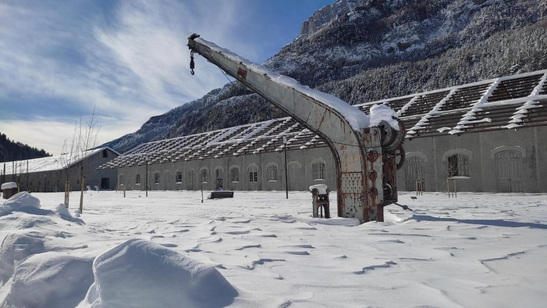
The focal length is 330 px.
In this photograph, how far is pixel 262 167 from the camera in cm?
2534

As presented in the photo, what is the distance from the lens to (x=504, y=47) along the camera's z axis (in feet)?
220

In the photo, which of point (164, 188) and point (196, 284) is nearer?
point (196, 284)

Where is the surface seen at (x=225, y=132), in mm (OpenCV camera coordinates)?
(-4900, -2145, 33344)

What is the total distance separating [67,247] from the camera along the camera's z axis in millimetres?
3871

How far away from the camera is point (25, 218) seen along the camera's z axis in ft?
16.6

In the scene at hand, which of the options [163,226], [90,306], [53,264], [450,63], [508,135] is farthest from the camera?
[450,63]

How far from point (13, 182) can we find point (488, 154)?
82.7 ft

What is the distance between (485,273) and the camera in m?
3.14

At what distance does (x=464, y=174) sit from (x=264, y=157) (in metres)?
13.3

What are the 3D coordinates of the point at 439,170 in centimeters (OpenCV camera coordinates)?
(915, 89, 1798)

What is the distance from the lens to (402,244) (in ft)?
15.0

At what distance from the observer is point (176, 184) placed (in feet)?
104

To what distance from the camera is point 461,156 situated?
1759cm

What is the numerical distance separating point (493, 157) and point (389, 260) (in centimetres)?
1624

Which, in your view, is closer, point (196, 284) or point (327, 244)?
point (196, 284)

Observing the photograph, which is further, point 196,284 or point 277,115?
point 277,115

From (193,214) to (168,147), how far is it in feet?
97.7

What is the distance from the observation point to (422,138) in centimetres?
1864

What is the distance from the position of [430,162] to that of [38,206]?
17878 mm

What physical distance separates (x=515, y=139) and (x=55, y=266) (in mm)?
19107

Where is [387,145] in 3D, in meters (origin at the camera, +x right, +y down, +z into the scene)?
(2.52, -0.18, 7.25)

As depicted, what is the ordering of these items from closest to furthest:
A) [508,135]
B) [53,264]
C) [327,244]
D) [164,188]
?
[53,264] → [327,244] → [508,135] → [164,188]
